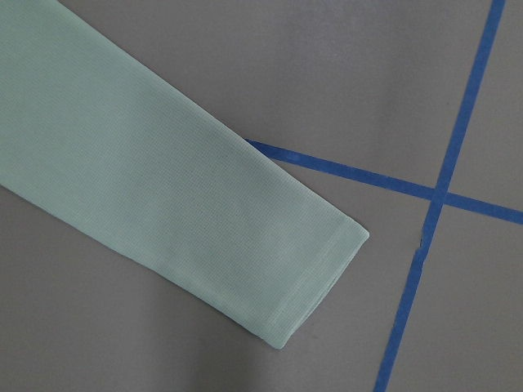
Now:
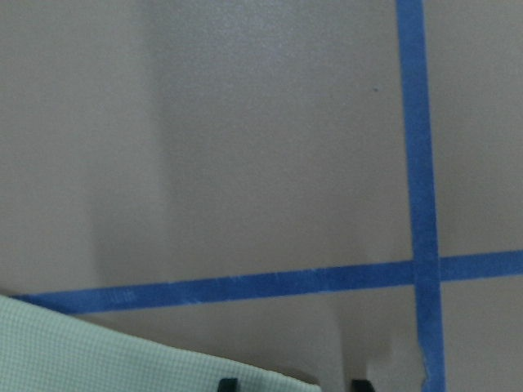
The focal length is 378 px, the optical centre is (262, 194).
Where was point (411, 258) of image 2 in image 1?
[434, 187]
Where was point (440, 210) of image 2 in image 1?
[456, 170]
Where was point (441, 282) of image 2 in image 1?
[444, 204]
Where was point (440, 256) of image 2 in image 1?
[448, 191]
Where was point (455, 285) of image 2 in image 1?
[449, 208]
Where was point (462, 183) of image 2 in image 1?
[471, 161]
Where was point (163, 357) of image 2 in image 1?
[302, 190]
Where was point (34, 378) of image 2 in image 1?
[236, 179]
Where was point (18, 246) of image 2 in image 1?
[252, 114]
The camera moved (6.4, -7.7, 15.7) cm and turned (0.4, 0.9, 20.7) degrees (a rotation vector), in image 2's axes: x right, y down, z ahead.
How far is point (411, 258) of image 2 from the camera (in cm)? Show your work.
Match in image 1: (434, 187)
Lens distortion: small
With the camera's turn undone = (434, 187) rotated by (-0.4, -0.9, -20.7) degrees = (414, 131)
Parallax in y = 131 - 258 = -127 px
Pixels from centre = 131 - 194 = -63 px
Depth = (focal length * move down - pixels from centre * move ahead) / parallax = (378 * (-7.7) - (-63) * 15.7) / (-127) = (-2910.6 - (-989.1)) / (-127) = -1921.5 / (-127) = 15.1 cm
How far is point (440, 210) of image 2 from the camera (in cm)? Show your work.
Match in image 1: (456, 170)
Lens distortion: small
With the camera's turn undone = (456, 170) rotated by (-0.4, -0.9, -20.7) degrees = (428, 107)
Parallax in y = 107 - 210 = -103 px
Pixels from centre = 107 - 194 = -87 px
Depth = (focal length * move down - pixels from centre * move ahead) / parallax = (378 * (-7.7) - (-87) * 15.7) / (-103) = (-2910.6 - (-1365.9)) / (-103) = -1544.7 / (-103) = 15.0 cm
